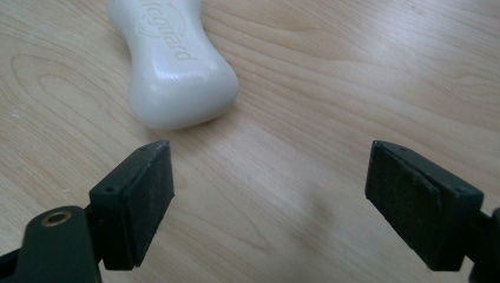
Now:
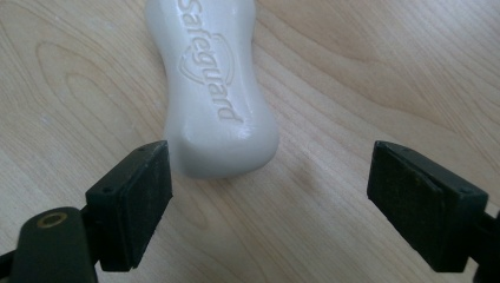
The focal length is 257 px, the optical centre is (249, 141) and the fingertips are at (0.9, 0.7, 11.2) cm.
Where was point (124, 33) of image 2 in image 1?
[92, 39]
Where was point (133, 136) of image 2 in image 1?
[104, 115]
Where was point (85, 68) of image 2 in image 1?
[57, 69]
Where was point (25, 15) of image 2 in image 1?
[3, 38]
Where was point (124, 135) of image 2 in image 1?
[95, 116]
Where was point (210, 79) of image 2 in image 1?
[165, 34]
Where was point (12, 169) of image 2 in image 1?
out of view
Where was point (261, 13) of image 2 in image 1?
[208, 10]
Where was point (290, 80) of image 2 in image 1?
[244, 52]
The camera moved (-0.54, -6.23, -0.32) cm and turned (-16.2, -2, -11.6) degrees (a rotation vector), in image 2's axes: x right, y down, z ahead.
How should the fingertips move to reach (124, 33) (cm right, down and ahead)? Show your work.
Match in image 1: (92, 39)
Lens distortion: small
With the camera's turn undone = (92, 39) rotated by (16.2, 2, 11.6) degrees = (111, -91)
Parallax in y = -91 - 33 = -124 px
Pixels from centre = -91 - 141 = -232 px
Depth = (focal length · move down - pixels from centre · move ahead) / parallax = (257 · (-6.23) - (-232) · (-0.32)) / (-124) = (-1601.11 - 74.24) / (-124) = -1675.35 / (-124) = 13.5 cm
Right of the camera = (x - centre x) · depth / focal length = (124 - 249) · 13.5 / 257 = -6.6 cm
Down from the camera = (y - centre y) · depth / focal length = (33 - 141) · 13.5 / 257 = -5.7 cm
Offset = (right, down, depth) - fingertips = (-6.6, -5.7, 13.5) - (0.9, 0.7, 11.2) = (-7.5, -6.4, 2.3) cm
Would the fingertips close on that exact spot? no
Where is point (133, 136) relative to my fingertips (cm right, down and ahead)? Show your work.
Match in image 1: (104, 115)
Lens distortion: small
With the camera's turn undone = (104, 115) rotated by (16.2, 2, 11.6) degrees = (120, 8)
Parallax in y = 8 - 136 = -128 px
Pixels from centre = 8 - 141 = -133 px
Depth = (focal length · move down - pixels from centre · move ahead) / parallax = (257 · (-6.23) - (-133) · (-0.32)) / (-128) = (-1601.11 - 42.56) / (-128) = -1643.67 / (-128) = 12.8 cm
Right of the camera = (x - centre x) · depth / focal length = (133 - 249) · 12.8 / 257 = -5.8 cm
Down from the camera = (y - centre y) · depth / focal length = (136 - 141) · 12.8 / 257 = -0.2 cm
Offset = (right, down, depth) - fingertips = (-5.8, -0.2, 12.8) - (0.9, 0.7, 11.2) = (-6.7, -0.9, 1.6) cm
Would the fingertips close on that exact spot? no
